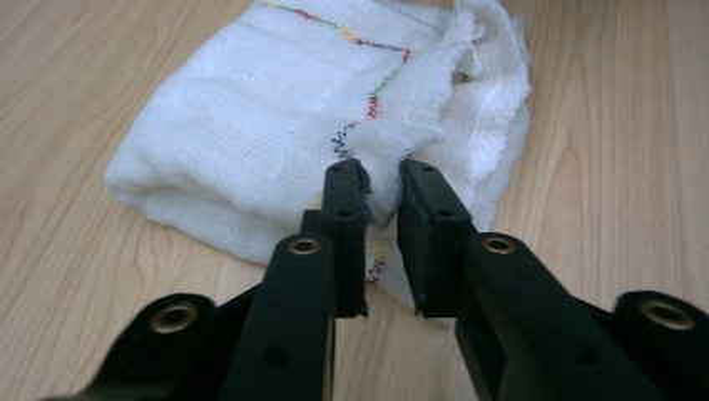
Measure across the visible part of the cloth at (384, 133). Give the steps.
Actual size ≈ 13.8 cm
Opposite edges: (170, 77), (510, 167)
Apparent size = sqrt((510 - 170)^2 + (167 - 77)^2) = 352 px
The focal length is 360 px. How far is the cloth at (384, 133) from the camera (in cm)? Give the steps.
Distance from the camera = focal length * actual size / apparent size = 360 * 13.8 / 352 = 14.1 cm
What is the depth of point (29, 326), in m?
0.144
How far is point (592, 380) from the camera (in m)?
0.046
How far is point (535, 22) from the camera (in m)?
0.181
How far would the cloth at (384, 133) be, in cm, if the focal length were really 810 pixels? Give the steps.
Distance from the camera = focal length * actual size / apparent size = 810 * 13.8 / 352 = 31.8 cm
